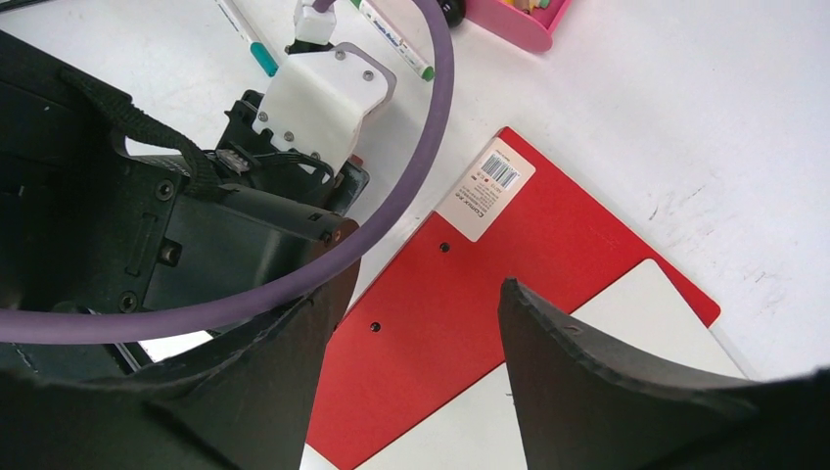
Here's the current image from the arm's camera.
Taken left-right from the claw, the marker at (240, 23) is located 6.2 in left.
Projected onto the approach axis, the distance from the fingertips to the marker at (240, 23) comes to 12.1 in.
